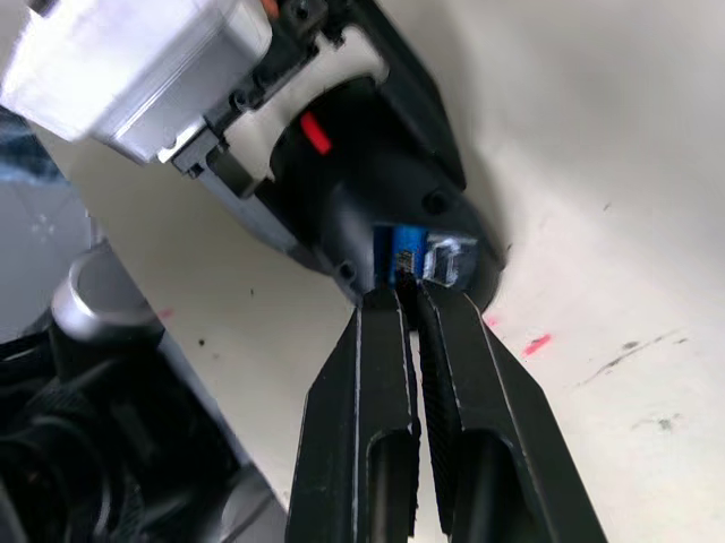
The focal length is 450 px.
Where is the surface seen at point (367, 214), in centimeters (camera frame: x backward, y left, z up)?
(-15.1, -0.2, 1.8)

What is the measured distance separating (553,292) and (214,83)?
0.132m

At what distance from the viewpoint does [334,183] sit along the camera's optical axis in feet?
0.512

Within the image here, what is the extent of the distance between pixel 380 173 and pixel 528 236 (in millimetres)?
61

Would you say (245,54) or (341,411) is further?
(245,54)

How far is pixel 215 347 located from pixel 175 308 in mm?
29

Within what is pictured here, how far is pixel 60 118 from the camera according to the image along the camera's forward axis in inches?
3.51

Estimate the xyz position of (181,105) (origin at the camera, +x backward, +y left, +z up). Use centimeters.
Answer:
(-10.7, 4.4, 3.9)

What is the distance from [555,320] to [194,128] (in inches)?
5.46

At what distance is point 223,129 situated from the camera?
0.132 m

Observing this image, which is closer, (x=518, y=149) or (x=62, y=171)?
(x=518, y=149)

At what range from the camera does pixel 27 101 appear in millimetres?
84

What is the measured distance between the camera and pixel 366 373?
6.6 centimetres

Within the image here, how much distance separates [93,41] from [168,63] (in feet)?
0.046

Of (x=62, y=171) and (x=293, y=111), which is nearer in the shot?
(x=293, y=111)

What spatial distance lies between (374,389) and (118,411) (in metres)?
0.343

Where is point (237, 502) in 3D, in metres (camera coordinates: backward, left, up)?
(-0.336, 0.095, -0.180)

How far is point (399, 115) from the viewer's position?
0.153 metres

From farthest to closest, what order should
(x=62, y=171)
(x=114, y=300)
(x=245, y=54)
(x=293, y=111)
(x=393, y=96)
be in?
(x=114, y=300)
(x=62, y=171)
(x=293, y=111)
(x=393, y=96)
(x=245, y=54)

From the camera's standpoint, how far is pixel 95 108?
9.0 cm

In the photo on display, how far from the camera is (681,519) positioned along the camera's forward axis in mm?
154

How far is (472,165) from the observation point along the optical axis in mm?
169

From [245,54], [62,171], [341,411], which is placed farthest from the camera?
[62,171]
